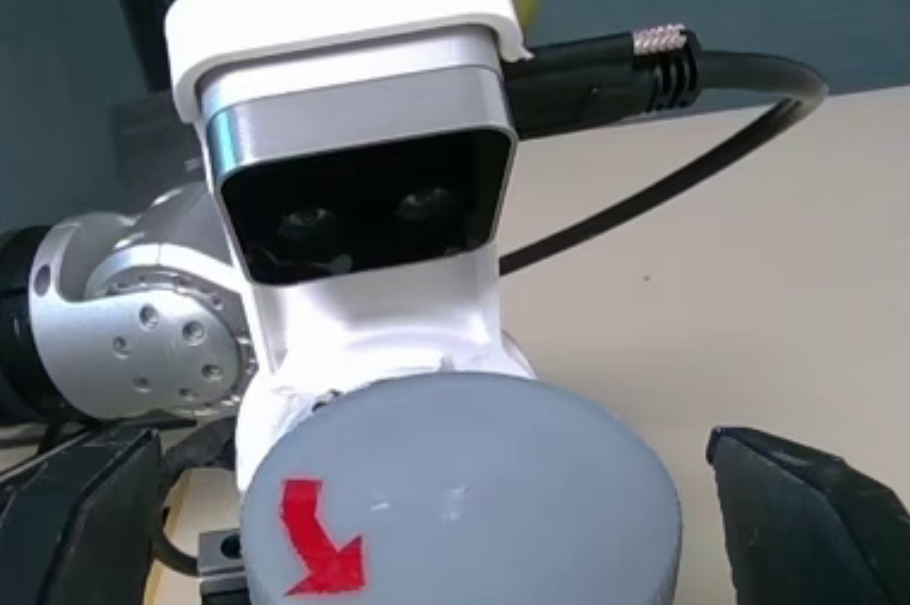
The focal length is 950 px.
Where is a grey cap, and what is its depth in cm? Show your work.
Pixel: (462, 534)
Opposite edges: (243, 549), (678, 549)
Apparent size = 678 − 243 = 435 px
True size ≈ 4.7 cm
Distance = focal length × true size ÷ apparent size = 950 × 4.7 ÷ 435 = 10.3 cm
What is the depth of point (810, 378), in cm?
41.7
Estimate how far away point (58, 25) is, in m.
1.19
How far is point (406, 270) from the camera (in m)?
0.17
